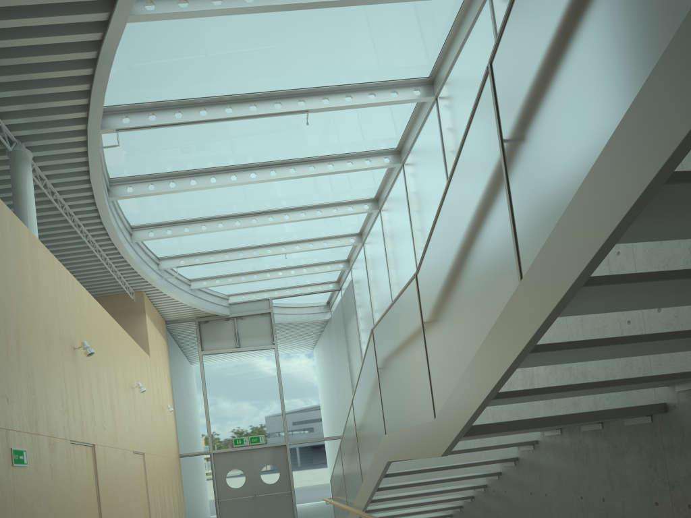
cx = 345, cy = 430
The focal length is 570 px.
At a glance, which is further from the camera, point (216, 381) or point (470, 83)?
point (216, 381)

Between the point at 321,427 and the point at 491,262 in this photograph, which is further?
the point at 321,427

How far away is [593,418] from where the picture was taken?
3771 mm

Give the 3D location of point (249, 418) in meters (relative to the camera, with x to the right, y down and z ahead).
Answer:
(-2.54, -0.32, 15.14)

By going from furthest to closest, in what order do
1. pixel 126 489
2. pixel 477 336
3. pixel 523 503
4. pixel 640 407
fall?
pixel 126 489, pixel 523 503, pixel 640 407, pixel 477 336

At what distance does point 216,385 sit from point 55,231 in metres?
6.90

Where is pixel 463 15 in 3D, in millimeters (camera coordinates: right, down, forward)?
(1286, -4513, 6226)

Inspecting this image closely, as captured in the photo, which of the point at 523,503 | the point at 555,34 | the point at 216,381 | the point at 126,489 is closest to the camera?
the point at 555,34

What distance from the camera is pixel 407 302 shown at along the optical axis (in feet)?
13.6

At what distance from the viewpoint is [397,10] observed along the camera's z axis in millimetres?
5985

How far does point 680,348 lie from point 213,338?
13331 millimetres

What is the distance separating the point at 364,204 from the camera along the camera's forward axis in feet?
35.1

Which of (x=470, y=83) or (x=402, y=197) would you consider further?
(x=402, y=197)

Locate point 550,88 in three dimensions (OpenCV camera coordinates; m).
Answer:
(0.74, -1.24, 2.08)

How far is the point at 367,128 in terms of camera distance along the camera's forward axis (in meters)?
8.19

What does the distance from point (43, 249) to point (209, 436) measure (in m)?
9.15

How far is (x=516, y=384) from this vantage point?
597cm

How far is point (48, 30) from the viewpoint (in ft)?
15.8

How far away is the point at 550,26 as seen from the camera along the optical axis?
6.68ft

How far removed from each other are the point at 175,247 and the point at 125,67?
17.4 feet

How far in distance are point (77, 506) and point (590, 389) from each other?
5.37 meters

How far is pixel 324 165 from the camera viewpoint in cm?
884

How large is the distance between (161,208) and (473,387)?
8.19 m
